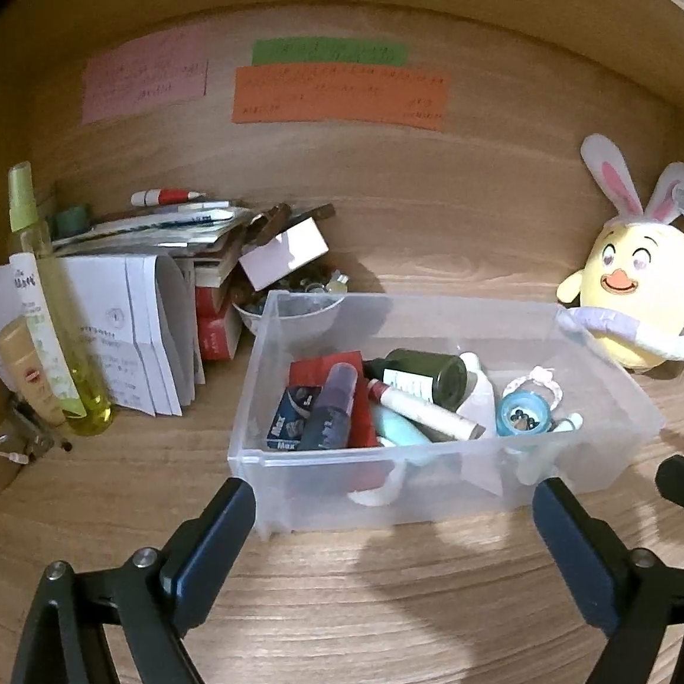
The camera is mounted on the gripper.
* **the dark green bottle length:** 62mm
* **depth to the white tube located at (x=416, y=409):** 239mm
